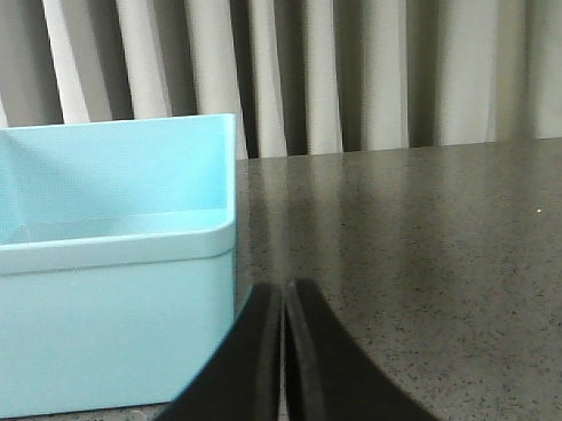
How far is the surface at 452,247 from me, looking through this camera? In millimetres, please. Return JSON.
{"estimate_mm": 468}
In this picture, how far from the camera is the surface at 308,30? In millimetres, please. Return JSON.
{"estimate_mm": 706}
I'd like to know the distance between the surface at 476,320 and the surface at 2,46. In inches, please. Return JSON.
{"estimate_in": 25.4}
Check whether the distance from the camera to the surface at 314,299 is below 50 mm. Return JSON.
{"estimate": false}
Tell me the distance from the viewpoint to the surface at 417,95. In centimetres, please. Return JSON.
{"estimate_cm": 76.2}
